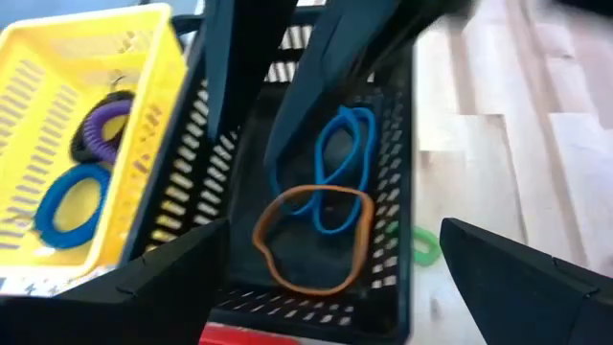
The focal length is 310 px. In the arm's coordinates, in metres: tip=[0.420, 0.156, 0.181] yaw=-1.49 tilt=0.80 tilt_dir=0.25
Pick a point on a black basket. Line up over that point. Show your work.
Black basket: at (198, 192)
Where the gripper would land: (347, 256)
Offset right in the picture ~ -0.077 m
Offset up in the picture ~ 0.033 m
Picture right, in the arm's axes = (cos(yaw), sin(yaw)) = (cos(-1.49), sin(-1.49)) = (0.081, -0.997)
Picture up, in the arm's axes = (-sin(yaw), cos(yaw)) = (0.997, 0.081)
Move = offset right * picture right + offset up * picture up = -0.077 * (0.081, -0.997) + 0.033 * (0.997, 0.081) = (0.027, 0.079) m
Target = tip + move = (0.420, 0.156) + (0.027, 0.079) = (0.447, 0.235) m
Distance to move = sqrt(0.027**2 + 0.079**2) = 0.083 m
Lined up already (within 0.02 m)? 0.083 >= 0.02, so no
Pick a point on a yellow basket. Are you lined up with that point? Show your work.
Yellow basket: at (67, 53)
Where the gripper would land: (347, 256)
Offset right in the picture ~ -0.179 m
Offset up in the picture ~ 0.134 m
Picture right, in the arm's axes = (cos(yaw), sin(yaw)) = (cos(-1.49), sin(-1.49)) = (0.081, -0.997)
Picture up, in the arm's axes = (-sin(yaw), cos(yaw)) = (0.997, 0.081)
Move = offset right * picture right + offset up * picture up = -0.179 * (0.081, -0.997) + 0.134 * (0.997, 0.081) = (0.119, 0.189) m
Target = tip + move = (0.420, 0.156) + (0.119, 0.189) = (0.539, 0.345) m
Distance to move = sqrt(0.119**2 + 0.189**2) = 0.223 m
Lined up (within 0.02 m)? 0.223 >= 0.02, so no
